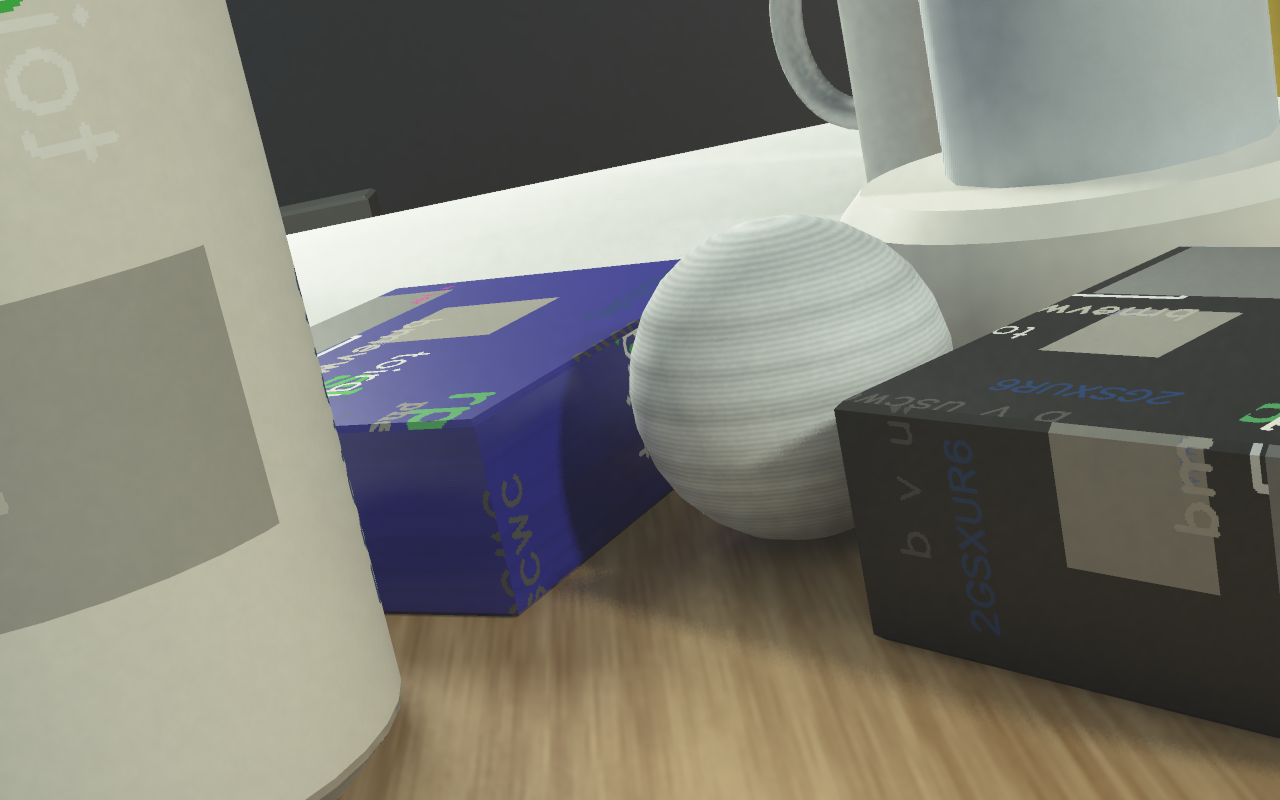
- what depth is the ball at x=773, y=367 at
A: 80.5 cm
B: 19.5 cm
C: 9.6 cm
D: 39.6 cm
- B: 19.5 cm
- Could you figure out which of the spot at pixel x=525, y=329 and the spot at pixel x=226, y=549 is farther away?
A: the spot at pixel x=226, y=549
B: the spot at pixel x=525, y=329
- B: the spot at pixel x=525, y=329
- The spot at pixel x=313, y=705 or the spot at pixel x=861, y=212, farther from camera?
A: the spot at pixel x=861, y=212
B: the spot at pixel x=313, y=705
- A: the spot at pixel x=861, y=212
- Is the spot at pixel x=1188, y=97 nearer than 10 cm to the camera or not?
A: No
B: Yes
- A: No
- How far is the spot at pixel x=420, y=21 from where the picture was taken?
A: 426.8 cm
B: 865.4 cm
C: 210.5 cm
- A: 426.8 cm
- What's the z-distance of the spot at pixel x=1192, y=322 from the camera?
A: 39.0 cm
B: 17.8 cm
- B: 17.8 cm
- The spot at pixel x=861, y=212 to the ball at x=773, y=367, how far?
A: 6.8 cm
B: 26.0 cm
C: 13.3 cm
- A: 6.8 cm
